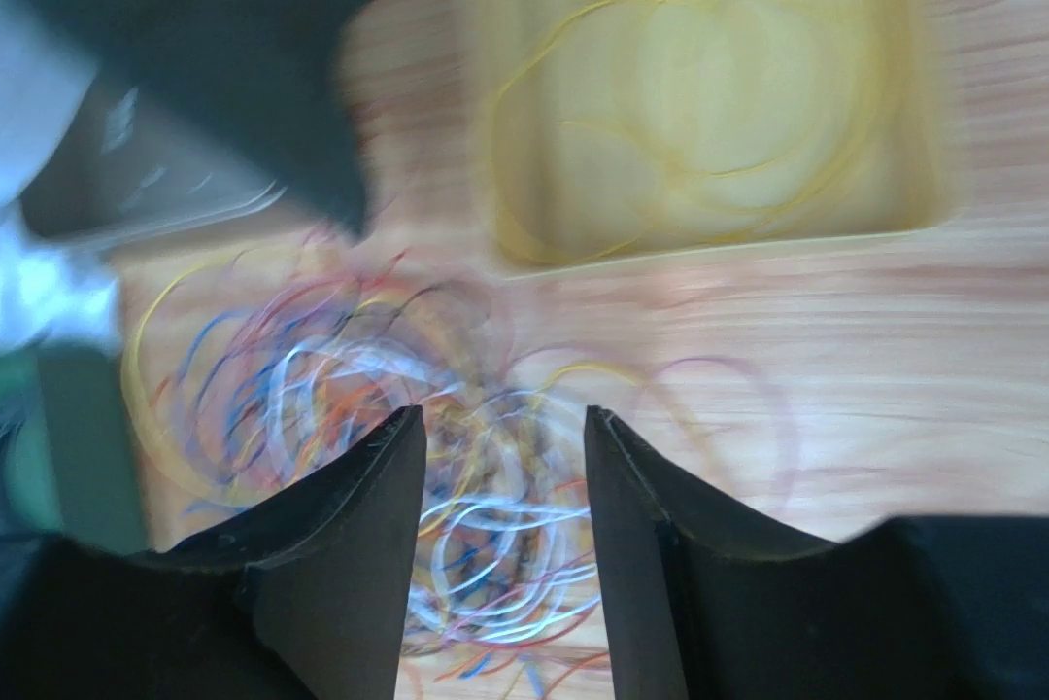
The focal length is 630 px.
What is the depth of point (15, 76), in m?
0.367
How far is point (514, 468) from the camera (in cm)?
34.0
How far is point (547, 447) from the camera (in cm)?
33.4
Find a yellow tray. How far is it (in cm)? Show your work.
Position in the image: (695, 124)
Endpoints: (474, 138), (942, 96)
Size in pixels = √((942 − 474)² + (138 − 96)²) = 470 px
Physical size ≈ 21.6 cm
Depth = focal length × physical size / size in pixels = 630 × 21.6 / 470 = 29.0 cm
